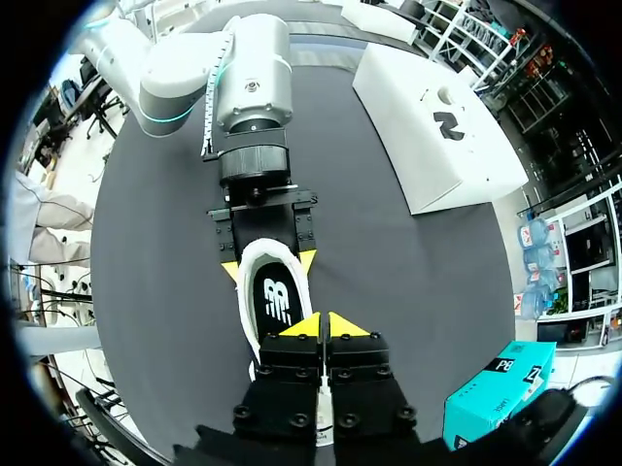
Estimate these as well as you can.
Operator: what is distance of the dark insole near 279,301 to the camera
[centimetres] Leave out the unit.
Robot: 23.6
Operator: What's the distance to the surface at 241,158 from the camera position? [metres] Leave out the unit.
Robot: 0.145
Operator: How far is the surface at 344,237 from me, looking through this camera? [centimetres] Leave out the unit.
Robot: 31.2
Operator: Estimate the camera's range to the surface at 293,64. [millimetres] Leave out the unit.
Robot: 414
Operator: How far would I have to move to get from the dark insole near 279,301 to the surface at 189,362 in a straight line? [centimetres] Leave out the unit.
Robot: 19.5
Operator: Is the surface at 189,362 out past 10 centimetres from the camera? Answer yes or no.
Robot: Yes
